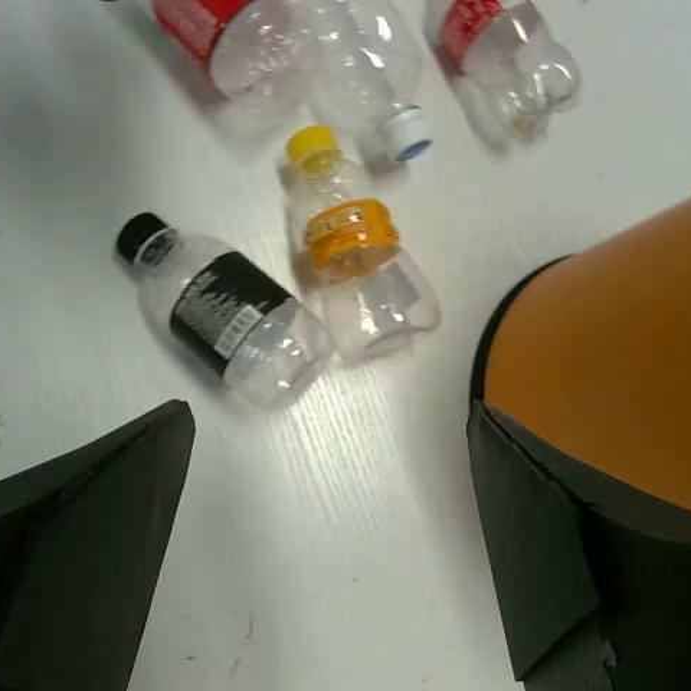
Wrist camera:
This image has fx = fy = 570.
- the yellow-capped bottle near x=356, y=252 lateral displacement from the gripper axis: Right by 0.007 m.
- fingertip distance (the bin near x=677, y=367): 0.146 m.
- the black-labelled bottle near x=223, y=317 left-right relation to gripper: Left.
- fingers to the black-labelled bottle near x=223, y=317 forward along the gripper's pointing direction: 0.114 m.
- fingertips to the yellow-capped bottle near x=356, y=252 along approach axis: 0.168 m.
